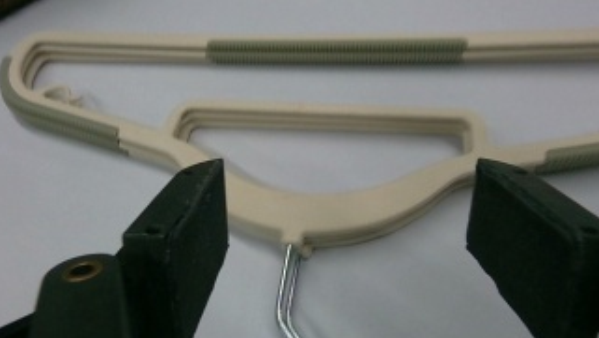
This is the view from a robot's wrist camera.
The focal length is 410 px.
Of point (112, 226) and point (131, 294), the one farther from the camera is point (112, 226).
The 3D distance between point (112, 226) and point (366, 126) comes to 13 cm.
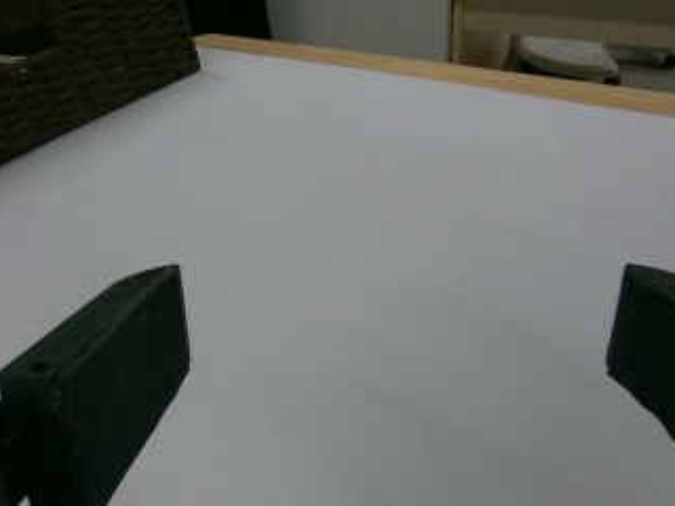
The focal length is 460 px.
Of point (524, 279) and point (640, 281), the one farther from the camera is point (524, 279).
The 3D distance between point (254, 114) and point (640, 281) comes to 40 cm.
